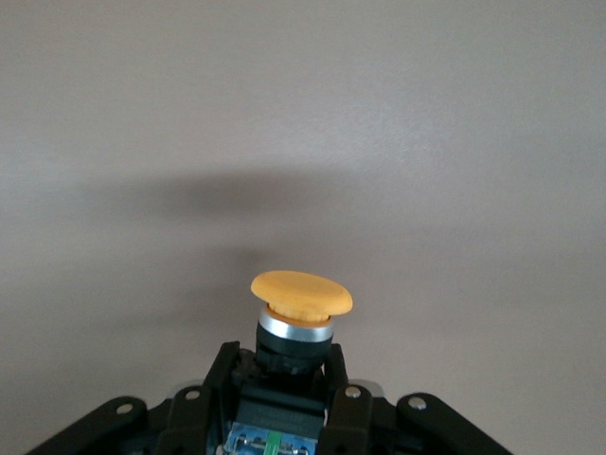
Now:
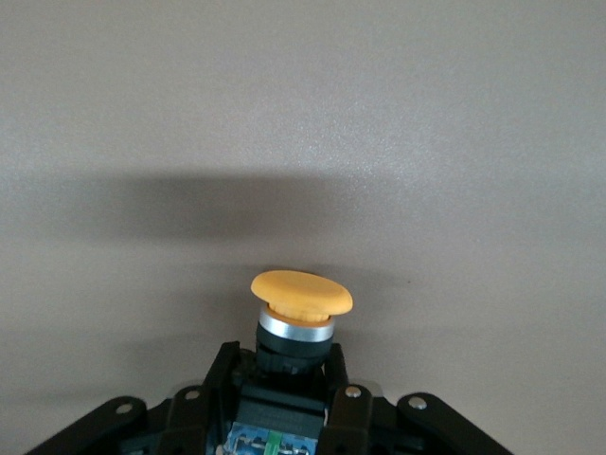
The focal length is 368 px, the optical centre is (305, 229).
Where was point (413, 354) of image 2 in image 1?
[430, 297]
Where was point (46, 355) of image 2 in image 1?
[191, 318]
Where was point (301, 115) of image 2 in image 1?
[343, 146]
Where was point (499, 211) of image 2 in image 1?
[480, 196]
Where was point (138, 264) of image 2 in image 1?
[245, 254]
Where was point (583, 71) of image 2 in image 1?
[529, 97]
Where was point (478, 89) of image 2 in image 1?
[459, 116]
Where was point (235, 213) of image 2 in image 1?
[305, 215]
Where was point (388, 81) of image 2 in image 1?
[398, 118]
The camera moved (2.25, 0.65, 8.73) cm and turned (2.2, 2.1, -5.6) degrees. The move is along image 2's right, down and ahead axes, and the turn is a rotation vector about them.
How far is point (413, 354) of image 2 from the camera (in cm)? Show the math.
Match in image 1: (430, 297)
Lens distortion: small
Corrected for the turn = (430, 297) rotated by (-2.2, -2.1, 5.6) degrees = (408, 322)
Shift in y = 322 − 354 = -32 px
Pixels from centre = 322 − 229 = 93 px
Depth = (focal length × move down − pixels from centre × move ahead) / shift = (368 × 0.65 − 93 × 8.73) / (-32) = (239.2 − 811.89) / (-32) = -572.69 / (-32) = 17.9 cm
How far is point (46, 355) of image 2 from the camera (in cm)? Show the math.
Match in image 1: (191, 318)
Lens distortion: small
Corrected for the turn = (191, 318) rotated by (-2.2, -2.1, 5.6) degrees = (166, 322)
Shift in x = 166 − 46 = 120 px
Pixels from centre = 166 − 305 = -139 px
Depth = (focal length × move right − pixels from centre × move ahead) / shift = (368 × 2.25 − (-139) × 8.73) / 120 = (828 − (-1213.47)) / 120 = 2041.47 / 120 = 17.0 cm
